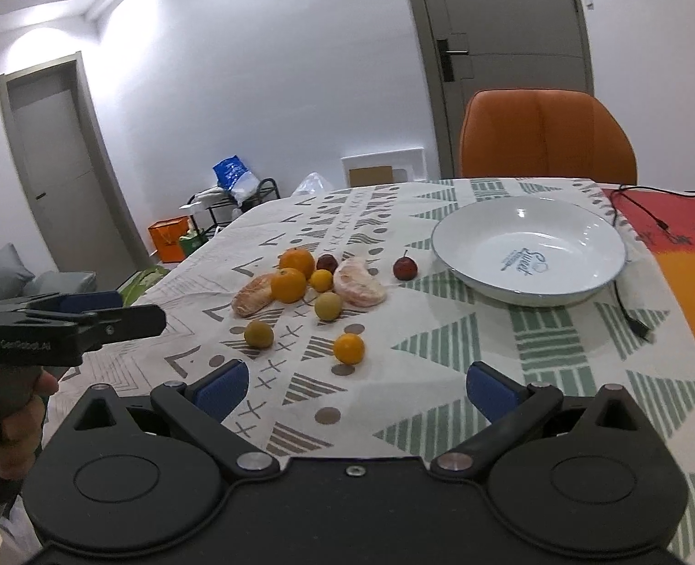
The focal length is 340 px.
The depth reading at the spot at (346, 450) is 202 mm.
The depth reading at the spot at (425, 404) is 219 mm.
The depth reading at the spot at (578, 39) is 1058 mm.
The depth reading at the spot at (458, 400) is 215 mm.
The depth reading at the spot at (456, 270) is 281 mm.
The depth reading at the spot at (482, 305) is 291 mm.
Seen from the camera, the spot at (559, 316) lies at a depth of 254 mm.
